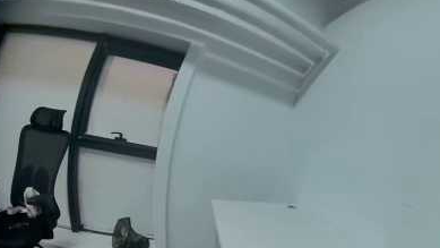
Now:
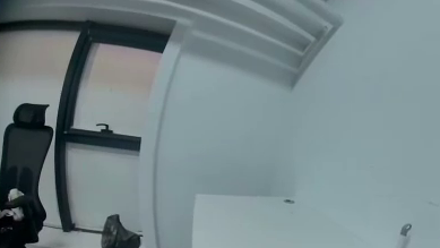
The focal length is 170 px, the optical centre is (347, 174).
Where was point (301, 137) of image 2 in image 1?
[303, 151]
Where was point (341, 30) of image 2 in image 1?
[338, 56]
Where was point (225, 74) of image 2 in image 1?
[235, 93]
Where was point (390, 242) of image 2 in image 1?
[377, 238]
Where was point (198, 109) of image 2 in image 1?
[211, 124]
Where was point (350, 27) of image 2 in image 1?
[345, 56]
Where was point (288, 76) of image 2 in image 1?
[291, 96]
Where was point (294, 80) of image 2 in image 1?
[296, 100]
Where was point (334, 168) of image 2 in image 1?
[332, 178]
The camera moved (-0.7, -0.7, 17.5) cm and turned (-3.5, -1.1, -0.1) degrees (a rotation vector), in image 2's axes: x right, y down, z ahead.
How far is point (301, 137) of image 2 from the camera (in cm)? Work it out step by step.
Match in image 1: (303, 151)
Lens distortion: small
Corrected for the turn = (303, 151) rotated by (3.5, 1.1, 0.1) degrees = (306, 140)
Parallax in x = 306 - 301 = 5 px, too small to triangulate
Estimated depth: about 117.2 cm
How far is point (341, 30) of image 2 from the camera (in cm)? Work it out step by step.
Match in image 1: (338, 56)
Lens distortion: too large to triangulate
Estimated depth: about 101.4 cm
